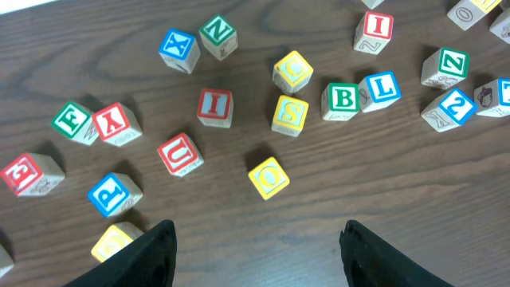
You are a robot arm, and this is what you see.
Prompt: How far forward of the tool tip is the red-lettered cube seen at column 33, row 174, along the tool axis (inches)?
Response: about 5.1 inches

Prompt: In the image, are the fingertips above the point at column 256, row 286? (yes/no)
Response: yes

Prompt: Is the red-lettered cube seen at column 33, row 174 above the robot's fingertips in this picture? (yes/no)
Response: yes

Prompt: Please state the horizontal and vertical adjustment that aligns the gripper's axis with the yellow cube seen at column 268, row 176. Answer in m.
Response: 0.011 meters to the right, 0.061 meters down

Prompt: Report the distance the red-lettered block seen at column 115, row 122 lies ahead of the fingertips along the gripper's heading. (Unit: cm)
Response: about 16.3 centimeters

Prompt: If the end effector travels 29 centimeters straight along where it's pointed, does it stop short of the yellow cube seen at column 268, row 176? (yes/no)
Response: no

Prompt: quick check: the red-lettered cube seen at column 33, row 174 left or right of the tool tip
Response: left

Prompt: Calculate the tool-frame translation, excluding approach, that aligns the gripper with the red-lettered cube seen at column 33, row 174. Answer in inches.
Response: 8.2 inches to the left, 2.3 inches down

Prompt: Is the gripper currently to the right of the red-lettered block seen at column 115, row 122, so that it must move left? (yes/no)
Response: yes

